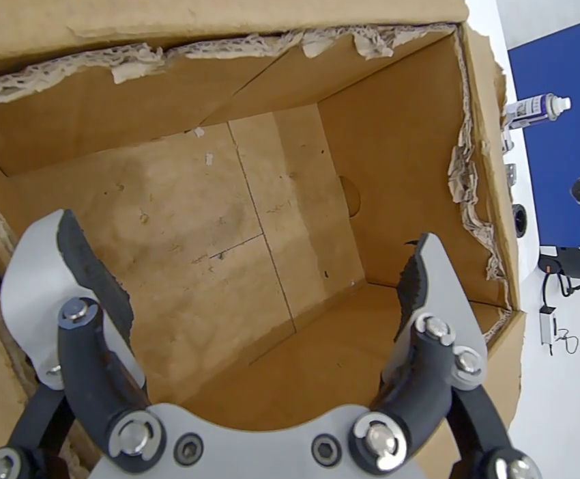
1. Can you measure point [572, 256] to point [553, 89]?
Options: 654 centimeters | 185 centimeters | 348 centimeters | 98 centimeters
185 centimeters
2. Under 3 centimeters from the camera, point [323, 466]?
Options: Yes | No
No
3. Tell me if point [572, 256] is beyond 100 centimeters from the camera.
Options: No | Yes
Yes
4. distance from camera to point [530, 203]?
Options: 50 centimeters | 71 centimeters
71 centimeters
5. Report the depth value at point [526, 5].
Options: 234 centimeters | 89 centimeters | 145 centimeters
234 centimeters
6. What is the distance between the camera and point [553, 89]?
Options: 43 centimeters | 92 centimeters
92 centimeters
